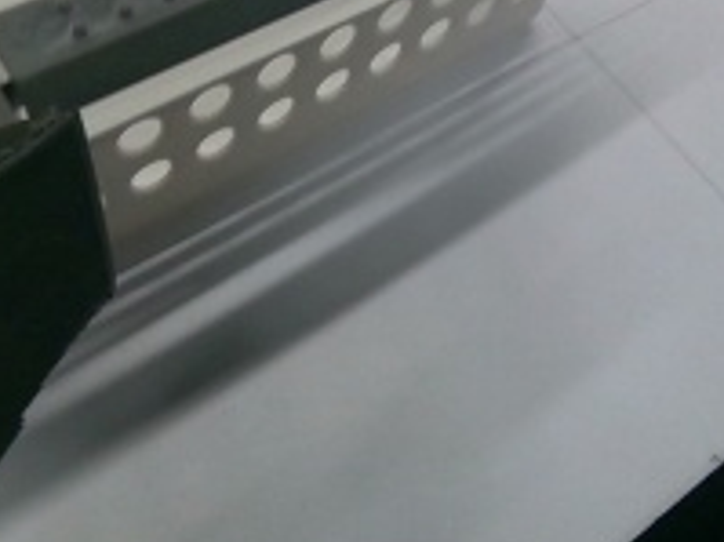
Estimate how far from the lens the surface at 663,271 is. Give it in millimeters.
188 mm
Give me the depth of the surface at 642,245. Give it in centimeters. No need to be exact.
19 cm
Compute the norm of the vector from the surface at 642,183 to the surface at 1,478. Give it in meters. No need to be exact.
0.16 m
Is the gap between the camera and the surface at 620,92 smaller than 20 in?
yes
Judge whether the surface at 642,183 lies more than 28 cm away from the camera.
no
